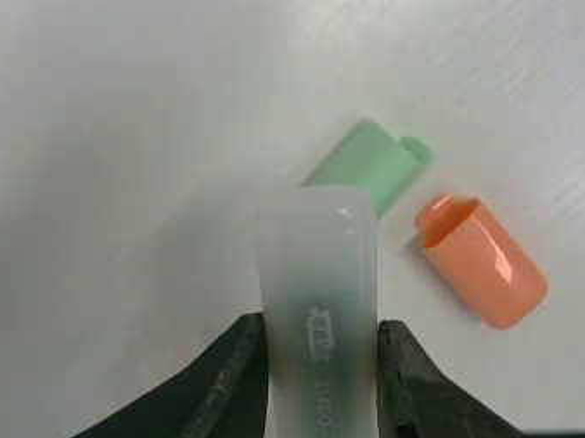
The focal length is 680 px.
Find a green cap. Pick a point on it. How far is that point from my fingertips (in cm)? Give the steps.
Where the fingertips would meet: at (320, 331), depth ≈ 14.9 cm
Green cap: at (374, 161), depth ≈ 19.8 cm
Forward = object depth - fingertip depth = 19.8 - 14.9 = 4.9 cm
Right of the fingertips ≈ 1.4 cm
Down from the fingertips ≈ -4.4 cm
Distance = √(forward² + right² + down²) = √(4.9² + 1.4² + (-4.4)²) = 6.7 cm
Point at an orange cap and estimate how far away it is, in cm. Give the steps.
Position in the image: (471, 248)
Edge pixels: (431, 202), (526, 314)
Span in the image = √((526 - 431)² + (314 - 202)²) = 147 px
Physical span ≈ 4.6 cm
Distance from the camera = focal length · physical span / span in the image = 680 · 4.6 / 147 = 21.3 cm
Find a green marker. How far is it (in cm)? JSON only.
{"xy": [317, 231], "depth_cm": 13.0}
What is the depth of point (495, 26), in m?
0.198
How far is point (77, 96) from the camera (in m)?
0.188
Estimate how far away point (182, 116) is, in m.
0.194
